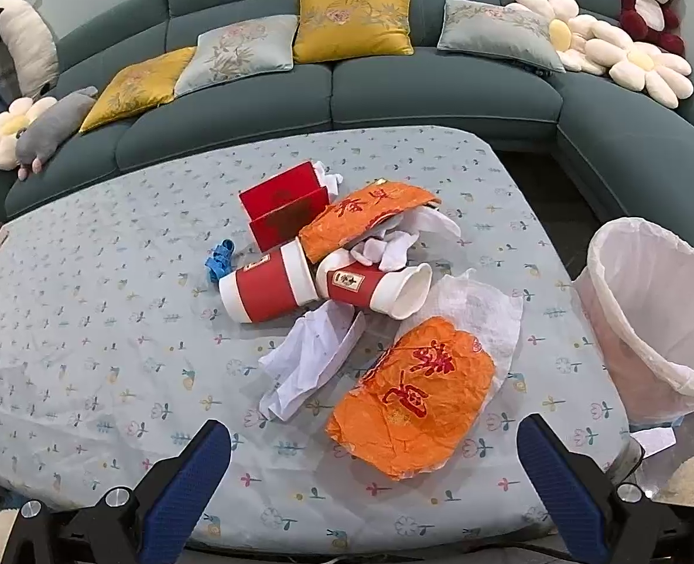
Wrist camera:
> So how far away from us is pixel column 324, row 68 in this picture in inches?
40.5 inches.
> Who's farther from the camera here, pixel column 188, row 511 or pixel column 396, row 293?
Pixel column 396, row 293.
> I want to know how far pixel column 588, row 113 is from the camera. (in inches)
30.4 inches.
> Is pixel column 167, row 441 less than 6 inches from the camera? (yes/no)
No.
> If I'm looking through this camera, how far away is pixel column 356, row 391 in inches?
10.2 inches.
> Pixel column 567, row 400: less than 20 inches from camera? (yes/no)
Yes.
